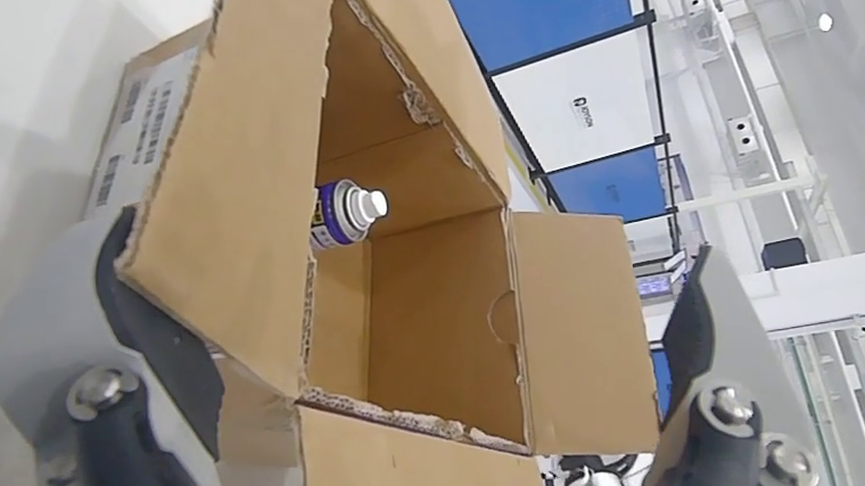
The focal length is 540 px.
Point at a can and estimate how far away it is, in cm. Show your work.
Position in the image: (346, 211)
Edges: (349, 179), (349, 245)
Size in pixels = 245 − 179 = 66 px
Physical size ≈ 5.0 cm
Depth = focal length × physical size ÷ size in pixels = 540 × 5.0 ÷ 66 = 40.9 cm
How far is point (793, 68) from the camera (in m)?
6.974
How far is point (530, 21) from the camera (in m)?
3.074
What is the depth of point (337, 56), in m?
0.362
